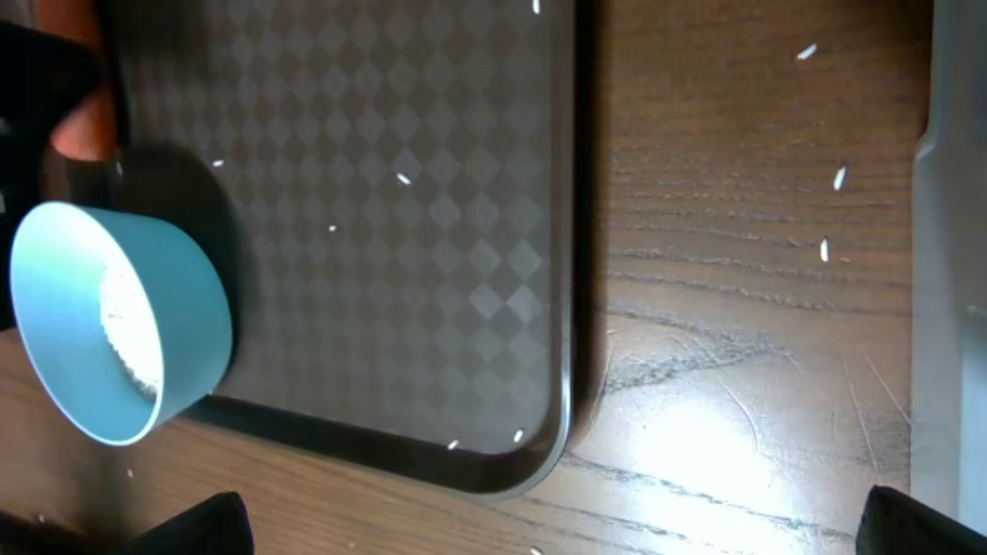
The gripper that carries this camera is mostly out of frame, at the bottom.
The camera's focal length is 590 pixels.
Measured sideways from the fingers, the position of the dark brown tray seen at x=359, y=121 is 8cm left.
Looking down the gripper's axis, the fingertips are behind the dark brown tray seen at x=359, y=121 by 19cm.
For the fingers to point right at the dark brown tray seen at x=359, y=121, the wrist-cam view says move up.
